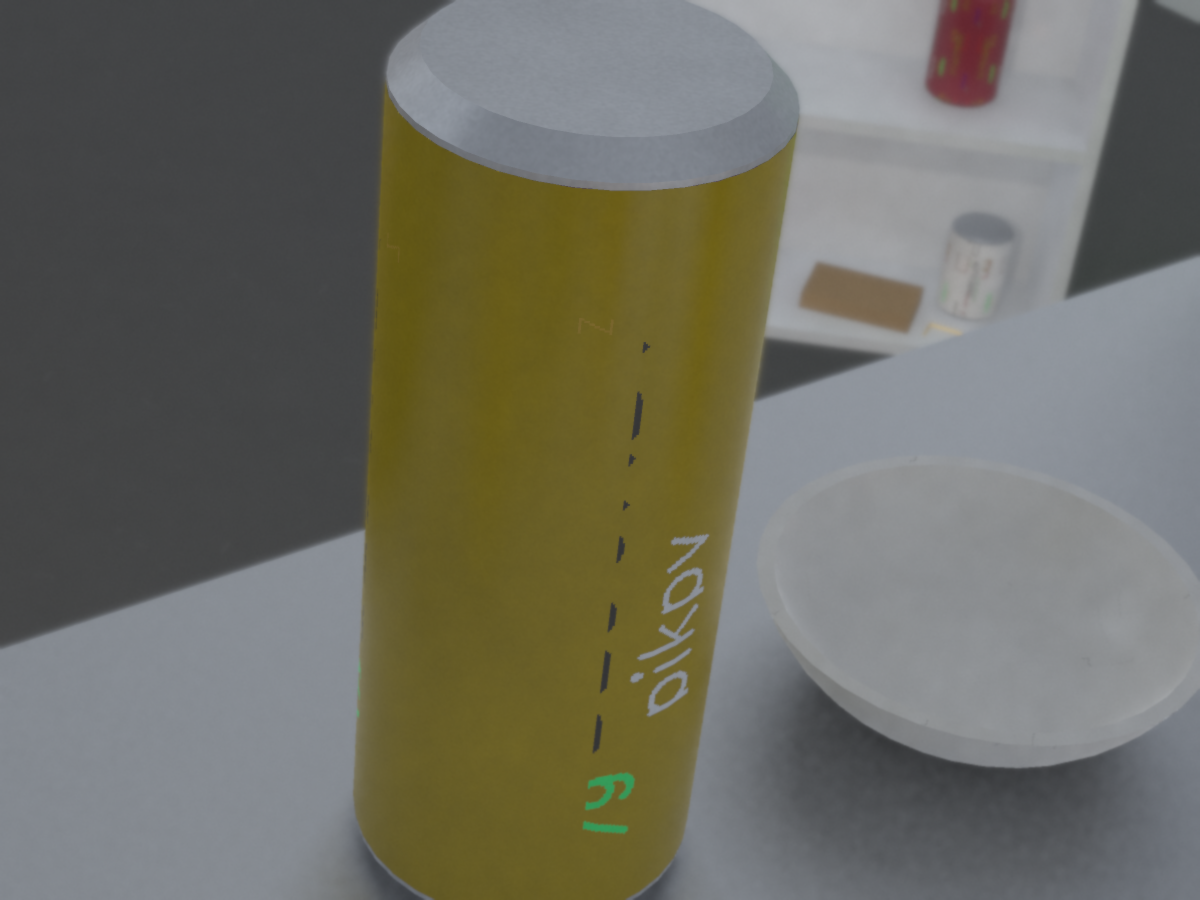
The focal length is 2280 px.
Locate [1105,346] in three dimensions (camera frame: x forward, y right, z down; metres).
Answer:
(0.503, 0.112, -0.023)

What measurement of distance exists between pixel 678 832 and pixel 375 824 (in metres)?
0.047

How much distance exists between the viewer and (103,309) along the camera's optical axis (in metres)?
2.577

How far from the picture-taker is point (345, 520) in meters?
2.299

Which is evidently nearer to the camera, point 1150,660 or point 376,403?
point 376,403

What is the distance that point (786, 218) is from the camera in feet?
9.137

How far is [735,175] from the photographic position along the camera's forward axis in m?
0.276

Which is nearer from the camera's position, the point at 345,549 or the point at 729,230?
the point at 729,230

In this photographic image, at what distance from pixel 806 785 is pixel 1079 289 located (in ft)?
8.276

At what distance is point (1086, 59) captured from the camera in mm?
2573

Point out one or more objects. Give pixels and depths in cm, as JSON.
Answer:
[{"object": "can", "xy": [558, 432], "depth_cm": 29.0}]

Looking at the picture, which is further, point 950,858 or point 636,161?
point 950,858

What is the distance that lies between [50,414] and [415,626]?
2156 mm

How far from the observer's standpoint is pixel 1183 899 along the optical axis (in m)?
0.365

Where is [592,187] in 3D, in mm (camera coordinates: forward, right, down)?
(270, -1, -31)

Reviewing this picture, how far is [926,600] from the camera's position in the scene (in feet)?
1.364

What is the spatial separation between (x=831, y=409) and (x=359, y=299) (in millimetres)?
2205

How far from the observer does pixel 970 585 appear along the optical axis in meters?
0.419
